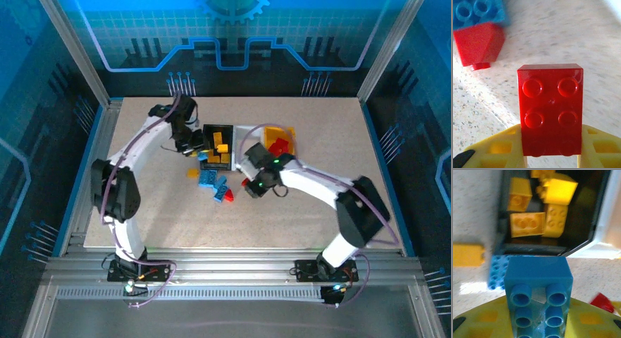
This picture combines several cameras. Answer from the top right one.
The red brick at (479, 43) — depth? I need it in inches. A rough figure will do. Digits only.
5
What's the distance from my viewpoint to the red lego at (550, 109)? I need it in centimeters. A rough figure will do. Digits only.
7
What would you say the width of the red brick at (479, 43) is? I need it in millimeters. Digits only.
41
